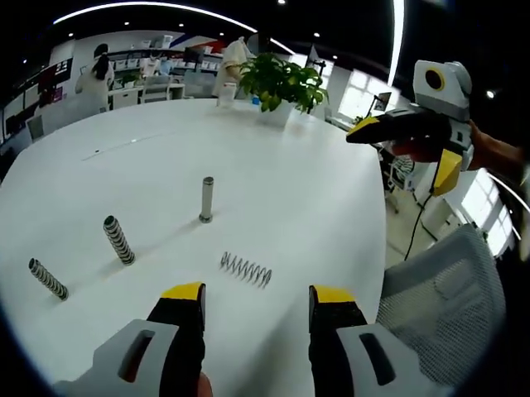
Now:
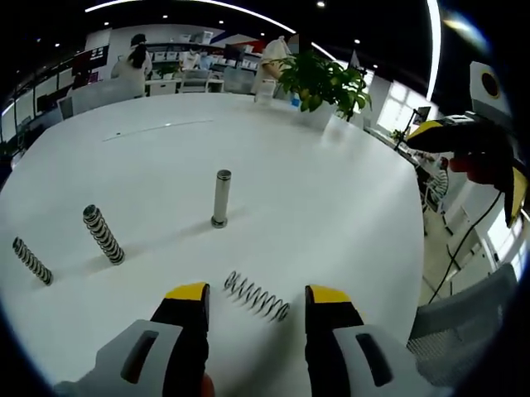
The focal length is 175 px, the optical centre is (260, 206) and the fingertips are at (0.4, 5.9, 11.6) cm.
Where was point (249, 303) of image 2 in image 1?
[241, 274]
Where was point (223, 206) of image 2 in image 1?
[208, 205]
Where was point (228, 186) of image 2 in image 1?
[211, 189]
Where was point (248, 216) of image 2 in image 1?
[231, 210]
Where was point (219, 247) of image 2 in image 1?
[210, 239]
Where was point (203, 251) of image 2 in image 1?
[198, 243]
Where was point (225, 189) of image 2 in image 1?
[210, 192]
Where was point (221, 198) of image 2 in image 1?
[207, 199]
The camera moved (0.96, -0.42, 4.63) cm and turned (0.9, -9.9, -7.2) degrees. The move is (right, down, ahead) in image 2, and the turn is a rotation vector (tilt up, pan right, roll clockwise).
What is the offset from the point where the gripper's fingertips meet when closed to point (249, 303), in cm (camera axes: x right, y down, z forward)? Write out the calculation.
In image 1: (241, 274)
Lens distortion: too large to triangulate
Depth ≈ 11.9 cm
Right of the camera ≈ -0.8 cm
Down from the camera ≈ 7.4 cm
From the fingertips = (right, down, depth) − fingertips = (-0.8, 7.4, 11.9) − (0.4, 5.9, 11.6) = (-1.2, 1.5, 0.3) cm
Would closing now pinch that exact spot? maybe
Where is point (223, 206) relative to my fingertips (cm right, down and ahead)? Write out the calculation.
In image 1: (208, 205)
Lens distortion: too large to triangulate
Depth ≈ 15.5 cm
Right of the camera = (x − centre x) × depth ÷ focal length = (223 − 260) × 15.5 ÷ 175 = -3.3 cm
Down from the camera = (y − centre y) × depth ÷ focal length = (206 − 206) × 15.5 ÷ 175 = 0.0 cm
From the fingertips = (right, down, depth) − fingertips = (-3.3, 0.0, 15.5) − (0.4, 5.9, 11.6) = (-3.7, -5.9, 3.9) cm
Would closing now pinch that exact spot? no
